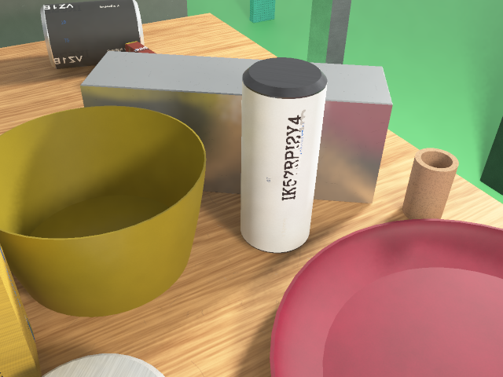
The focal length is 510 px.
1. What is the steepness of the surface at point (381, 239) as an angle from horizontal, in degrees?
37
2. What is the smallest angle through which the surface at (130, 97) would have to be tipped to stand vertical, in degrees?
0
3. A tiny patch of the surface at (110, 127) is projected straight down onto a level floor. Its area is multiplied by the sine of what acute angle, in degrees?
8
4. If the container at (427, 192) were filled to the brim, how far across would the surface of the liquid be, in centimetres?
2.3
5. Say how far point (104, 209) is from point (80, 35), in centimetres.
27.3
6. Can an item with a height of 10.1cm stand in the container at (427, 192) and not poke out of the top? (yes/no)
No
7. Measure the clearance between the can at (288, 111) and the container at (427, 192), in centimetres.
8.3
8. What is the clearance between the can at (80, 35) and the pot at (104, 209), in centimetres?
23.9
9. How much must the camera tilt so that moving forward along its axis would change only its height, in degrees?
53
